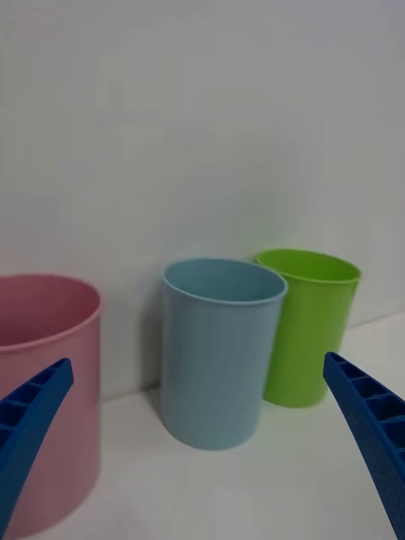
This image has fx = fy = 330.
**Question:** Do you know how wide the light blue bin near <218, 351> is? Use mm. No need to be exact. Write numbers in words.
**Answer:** one hundred thirty-nine millimetres

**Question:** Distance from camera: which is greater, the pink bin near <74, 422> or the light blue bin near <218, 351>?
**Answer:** the light blue bin

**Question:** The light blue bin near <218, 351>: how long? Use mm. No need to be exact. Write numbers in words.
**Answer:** two hundred sixty-three millimetres

